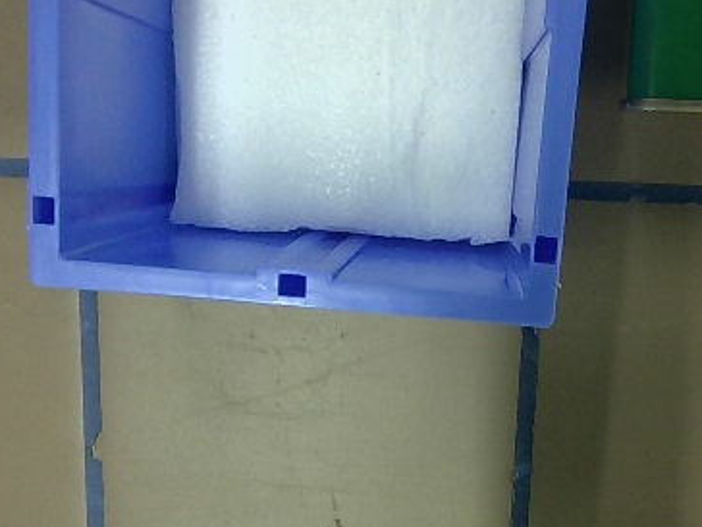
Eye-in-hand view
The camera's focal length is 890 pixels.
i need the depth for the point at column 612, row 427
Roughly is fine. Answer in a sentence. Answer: The estimated depth of the point at column 612, row 427 from the camera is 48 centimetres.
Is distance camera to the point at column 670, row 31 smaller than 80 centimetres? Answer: yep
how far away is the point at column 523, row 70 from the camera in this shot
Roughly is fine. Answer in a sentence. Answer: Relative to the camera, the point at column 523, row 70 sits at a depth of 43 centimetres.
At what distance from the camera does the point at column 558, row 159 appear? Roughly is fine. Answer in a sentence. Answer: The camera sees the point at column 558, row 159 at a depth of 33 centimetres.
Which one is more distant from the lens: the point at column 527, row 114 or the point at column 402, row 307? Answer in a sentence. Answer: As for the point at column 527, row 114 and the point at column 402, row 307, the farther away is the point at column 527, row 114.
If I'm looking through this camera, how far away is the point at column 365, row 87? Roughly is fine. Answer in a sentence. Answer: Along the camera's viewing axis, the point at column 365, row 87 is 43 centimetres out.
